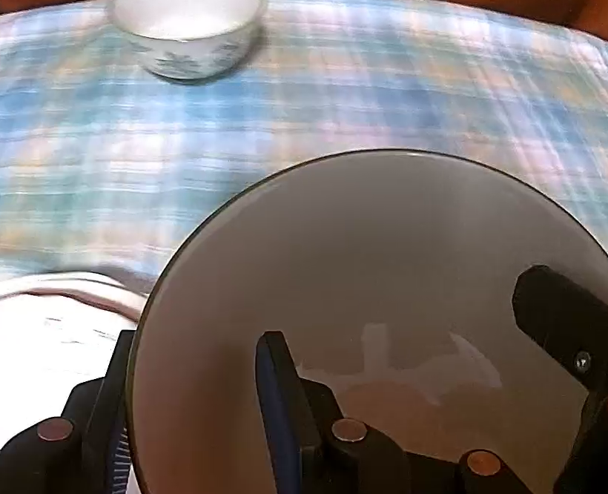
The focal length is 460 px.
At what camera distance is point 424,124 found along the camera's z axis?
36.3 cm

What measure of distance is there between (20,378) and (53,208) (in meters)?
0.13

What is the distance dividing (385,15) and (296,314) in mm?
421

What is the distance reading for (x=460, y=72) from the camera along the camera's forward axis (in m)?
0.41

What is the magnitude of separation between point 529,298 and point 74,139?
321 millimetres

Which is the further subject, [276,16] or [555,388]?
[276,16]

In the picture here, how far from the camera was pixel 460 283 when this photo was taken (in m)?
0.13

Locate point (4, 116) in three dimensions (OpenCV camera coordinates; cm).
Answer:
(-24.7, -11.1, 31.2)

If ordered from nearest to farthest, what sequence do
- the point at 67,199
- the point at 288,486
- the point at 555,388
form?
the point at 288,486, the point at 555,388, the point at 67,199

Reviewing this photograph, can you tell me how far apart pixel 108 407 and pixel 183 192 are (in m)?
0.23

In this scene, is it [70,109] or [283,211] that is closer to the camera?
[283,211]

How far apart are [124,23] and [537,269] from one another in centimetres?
33.4

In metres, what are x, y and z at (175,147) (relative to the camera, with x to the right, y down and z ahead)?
(-0.091, -0.072, 0.314)

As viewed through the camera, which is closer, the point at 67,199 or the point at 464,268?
the point at 464,268

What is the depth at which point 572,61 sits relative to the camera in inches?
18.47

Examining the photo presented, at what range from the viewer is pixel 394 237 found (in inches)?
5.08

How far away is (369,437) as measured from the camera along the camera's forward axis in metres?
0.07

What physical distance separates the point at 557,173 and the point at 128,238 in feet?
1.16

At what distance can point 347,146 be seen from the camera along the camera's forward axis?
0.34 meters

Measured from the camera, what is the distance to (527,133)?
381 millimetres

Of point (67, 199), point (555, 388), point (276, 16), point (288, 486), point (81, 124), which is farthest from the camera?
point (276, 16)

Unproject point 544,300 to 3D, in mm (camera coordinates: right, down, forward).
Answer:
(59, 13, 100)

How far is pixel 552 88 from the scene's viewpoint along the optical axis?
1.409 feet
